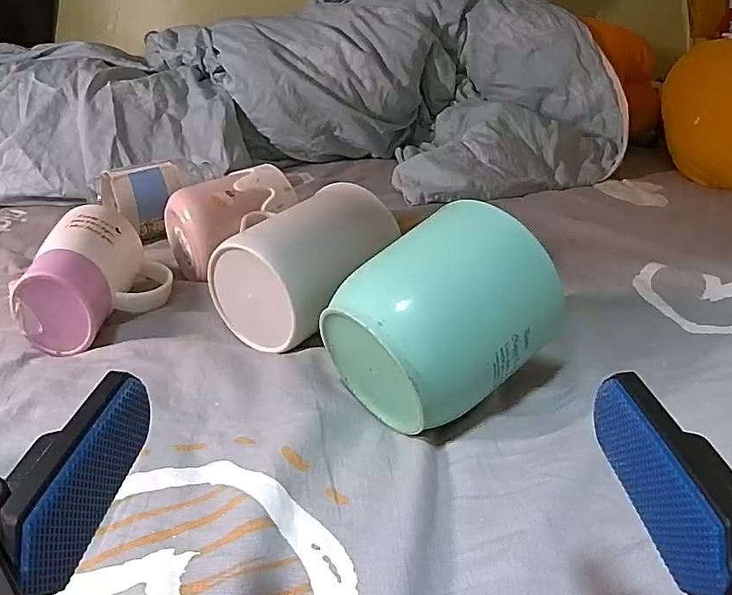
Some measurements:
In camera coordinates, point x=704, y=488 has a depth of 68 mm.
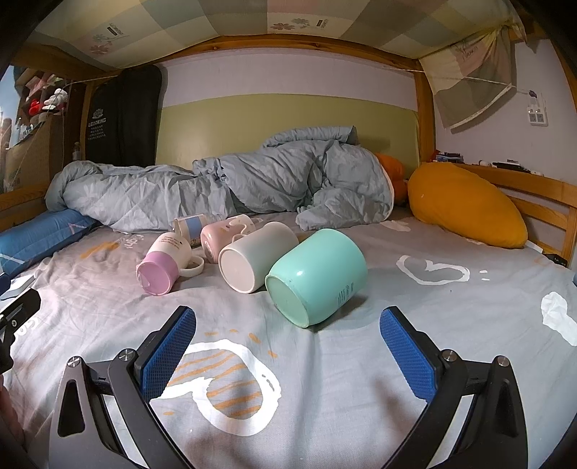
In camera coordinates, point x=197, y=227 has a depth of 497 mm.
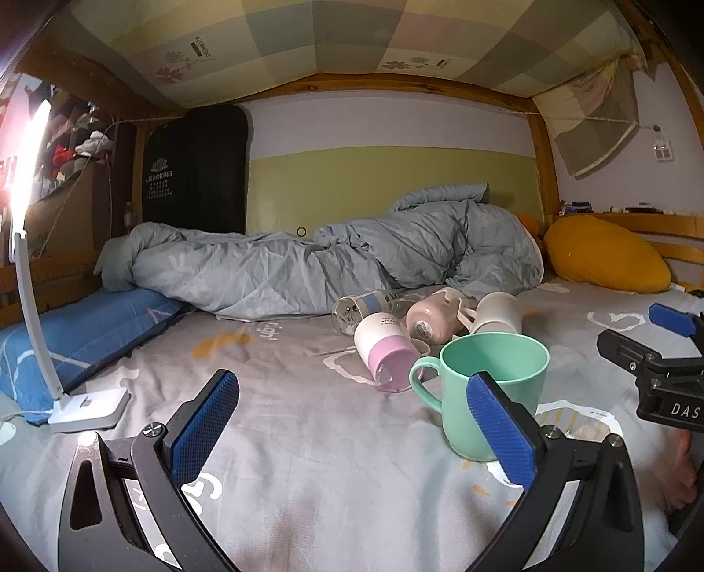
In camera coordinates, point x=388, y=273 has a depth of 732 mm.
